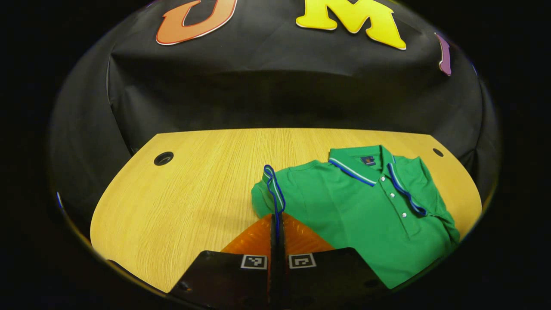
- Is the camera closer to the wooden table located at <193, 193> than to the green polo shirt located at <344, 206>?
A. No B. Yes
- A
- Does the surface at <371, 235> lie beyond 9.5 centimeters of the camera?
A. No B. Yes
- B
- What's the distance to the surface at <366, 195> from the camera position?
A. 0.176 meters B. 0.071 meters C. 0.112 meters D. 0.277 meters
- A
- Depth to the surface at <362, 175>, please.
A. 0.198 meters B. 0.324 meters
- A
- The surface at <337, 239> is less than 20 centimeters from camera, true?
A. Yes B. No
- A
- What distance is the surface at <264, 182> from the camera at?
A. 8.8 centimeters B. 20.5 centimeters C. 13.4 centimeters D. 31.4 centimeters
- B
